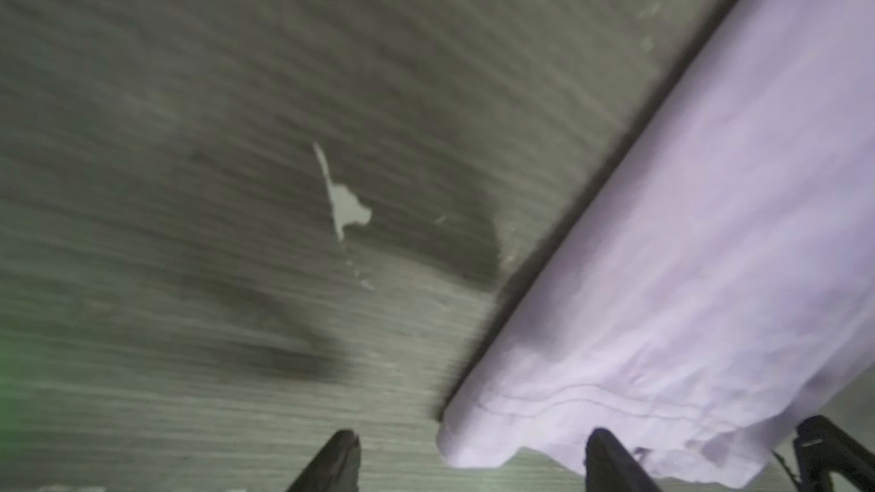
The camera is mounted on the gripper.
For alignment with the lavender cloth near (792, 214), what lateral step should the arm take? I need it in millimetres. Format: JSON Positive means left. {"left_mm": -104}
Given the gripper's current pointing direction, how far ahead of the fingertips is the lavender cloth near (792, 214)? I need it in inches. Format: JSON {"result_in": 1.9}
